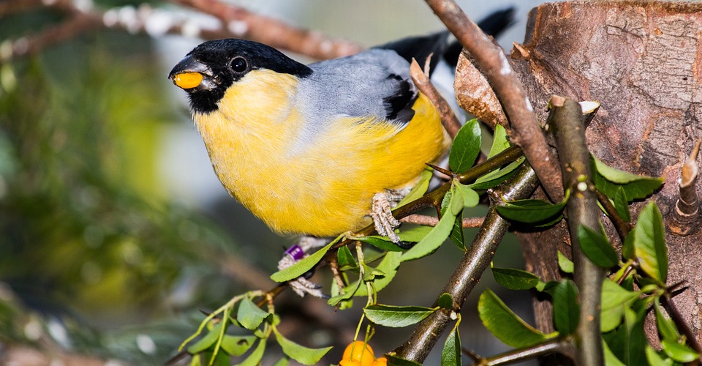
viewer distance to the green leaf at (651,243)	299 mm
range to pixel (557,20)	367 mm
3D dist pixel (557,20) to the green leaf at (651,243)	108 mm
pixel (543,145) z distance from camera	324 mm
